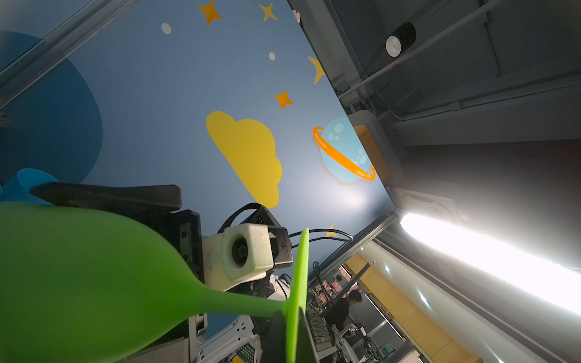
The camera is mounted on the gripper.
1. I want to know how far the spot at <372, 189> is from the camera.
818 millimeters.
2. In this picture, how far from the camera is the spot at <67, 266>?
89 millimeters.
3. Compare the depth of the spot at <177, 174> and the spot at <214, 295>. Which is farther?
The spot at <177, 174>.
4. How far off is the spot at <119, 90> from the spot at <214, 295>?
740 millimeters.
5. How far would I have to move to get from the spot at <372, 189> to the spot at <177, 174> in a straight line?
717 millimeters.
6. For this image, determine the depth of the spot at <292, 21>.
630 millimeters.
7. How far away does the spot at <119, 90> sit from the point where this was shot?
587 millimeters.
